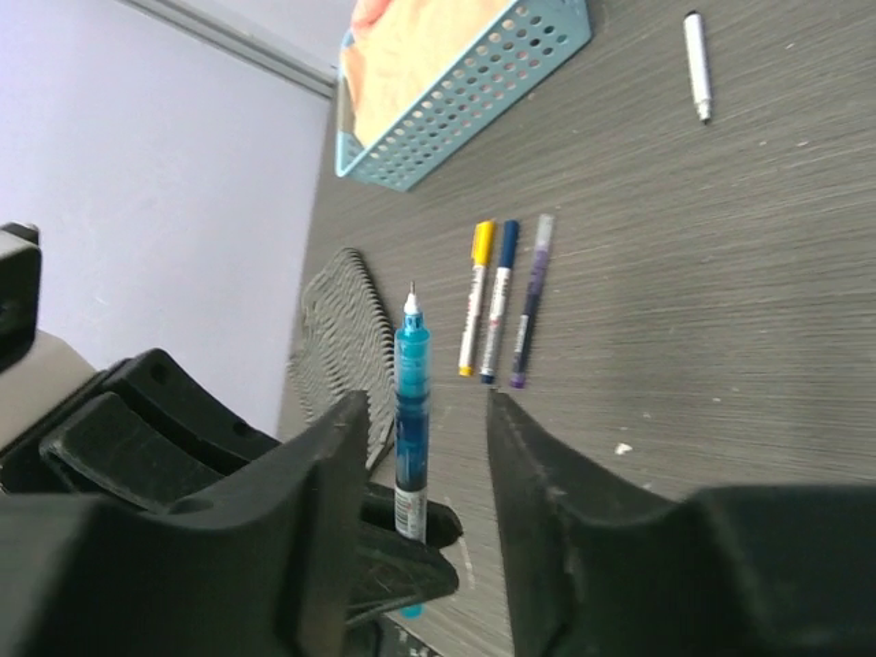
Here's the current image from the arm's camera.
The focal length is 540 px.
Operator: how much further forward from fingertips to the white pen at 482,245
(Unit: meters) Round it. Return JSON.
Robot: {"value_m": 0.29}
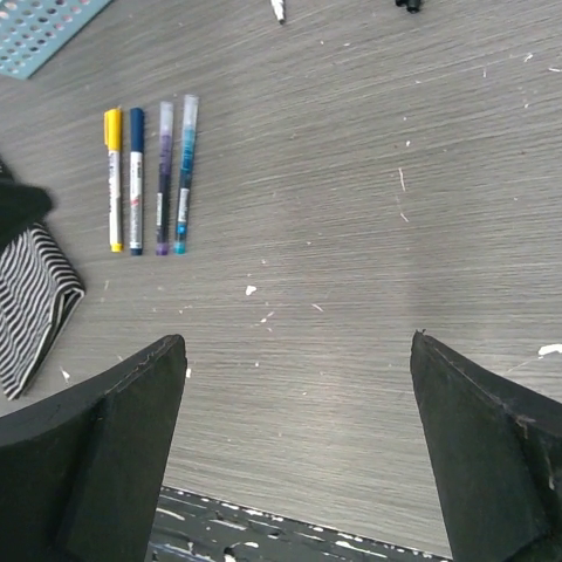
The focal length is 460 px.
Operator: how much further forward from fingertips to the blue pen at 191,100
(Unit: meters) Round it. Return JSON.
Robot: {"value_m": 0.30}
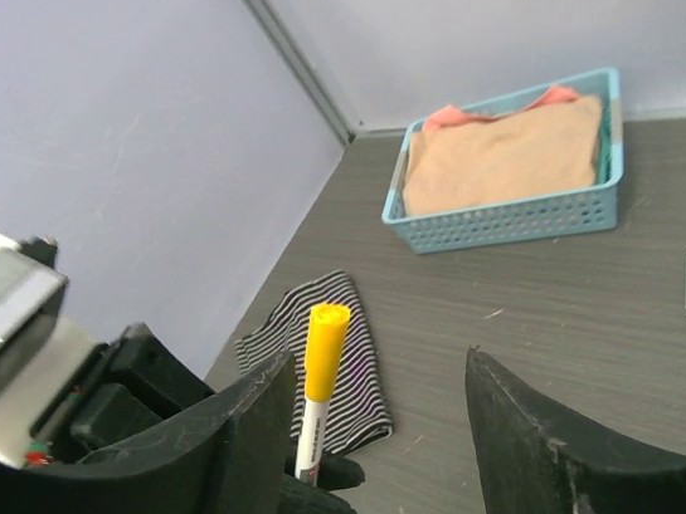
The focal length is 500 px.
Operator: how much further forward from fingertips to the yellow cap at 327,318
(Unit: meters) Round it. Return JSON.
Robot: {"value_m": 0.02}
